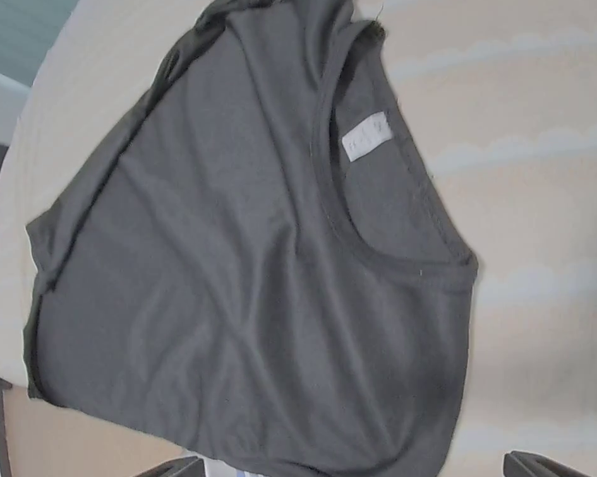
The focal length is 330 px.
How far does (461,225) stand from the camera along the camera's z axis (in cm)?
16.3

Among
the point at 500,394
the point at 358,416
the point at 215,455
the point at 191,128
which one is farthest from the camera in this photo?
the point at 191,128

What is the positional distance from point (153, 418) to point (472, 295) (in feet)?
0.877

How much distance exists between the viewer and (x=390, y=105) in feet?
0.673

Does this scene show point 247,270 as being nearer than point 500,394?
No

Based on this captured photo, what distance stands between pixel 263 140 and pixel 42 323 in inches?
16.65

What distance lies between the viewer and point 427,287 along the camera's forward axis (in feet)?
0.517

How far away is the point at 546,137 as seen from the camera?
15.0 cm

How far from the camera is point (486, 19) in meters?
0.188

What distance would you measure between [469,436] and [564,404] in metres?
0.051

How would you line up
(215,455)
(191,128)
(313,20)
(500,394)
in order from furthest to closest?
1. (191,128)
2. (313,20)
3. (215,455)
4. (500,394)

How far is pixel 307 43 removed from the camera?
0.817ft

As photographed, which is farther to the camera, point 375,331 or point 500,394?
point 375,331

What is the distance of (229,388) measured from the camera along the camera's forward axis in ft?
0.679

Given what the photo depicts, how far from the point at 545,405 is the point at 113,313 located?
0.356 meters

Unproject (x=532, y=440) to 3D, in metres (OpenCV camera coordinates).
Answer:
(0.113, 0.095, 0.113)

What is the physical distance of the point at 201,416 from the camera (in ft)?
0.711

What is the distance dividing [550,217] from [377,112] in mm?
125

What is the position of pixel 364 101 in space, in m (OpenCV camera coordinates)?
(0.042, -0.094, 0.216)

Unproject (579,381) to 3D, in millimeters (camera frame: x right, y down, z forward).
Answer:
(133, 63, 110)

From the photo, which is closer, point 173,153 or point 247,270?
point 247,270

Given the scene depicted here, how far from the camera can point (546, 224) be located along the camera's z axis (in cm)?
13.9

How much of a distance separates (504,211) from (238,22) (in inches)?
12.04
